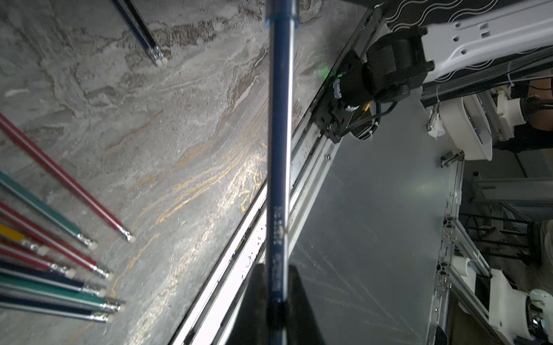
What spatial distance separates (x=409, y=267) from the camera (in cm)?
50.2

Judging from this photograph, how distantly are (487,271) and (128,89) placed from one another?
38.38 inches

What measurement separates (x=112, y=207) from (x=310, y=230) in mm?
253

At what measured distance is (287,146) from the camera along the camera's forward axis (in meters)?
0.07

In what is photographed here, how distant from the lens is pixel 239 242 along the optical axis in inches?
11.55

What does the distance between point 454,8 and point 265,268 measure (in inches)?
26.03

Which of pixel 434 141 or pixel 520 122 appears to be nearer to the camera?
pixel 434 141

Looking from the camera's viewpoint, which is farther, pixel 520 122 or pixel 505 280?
pixel 520 122

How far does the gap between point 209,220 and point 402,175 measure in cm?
44.6

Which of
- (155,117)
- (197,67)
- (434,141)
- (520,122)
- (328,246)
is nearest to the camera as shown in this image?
(155,117)

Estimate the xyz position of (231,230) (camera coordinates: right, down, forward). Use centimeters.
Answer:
(-5.6, 6.6, 28.8)

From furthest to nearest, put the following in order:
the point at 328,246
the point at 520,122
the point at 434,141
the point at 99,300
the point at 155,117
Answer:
the point at 520,122, the point at 434,141, the point at 328,246, the point at 155,117, the point at 99,300

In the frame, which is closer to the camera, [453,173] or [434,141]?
[434,141]

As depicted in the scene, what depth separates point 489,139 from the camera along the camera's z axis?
72.3 centimetres

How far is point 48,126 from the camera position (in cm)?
19.9

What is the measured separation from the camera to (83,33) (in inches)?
8.47

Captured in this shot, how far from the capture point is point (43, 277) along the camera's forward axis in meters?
0.19

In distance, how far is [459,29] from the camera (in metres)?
0.28

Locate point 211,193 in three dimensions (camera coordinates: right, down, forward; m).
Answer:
(-0.078, 0.022, 0.278)

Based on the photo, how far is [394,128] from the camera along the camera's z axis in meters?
0.52

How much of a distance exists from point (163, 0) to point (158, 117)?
0.451ft

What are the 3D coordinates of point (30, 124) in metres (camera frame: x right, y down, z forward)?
(-0.212, -0.039, 0.194)

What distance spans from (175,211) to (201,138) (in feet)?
0.28
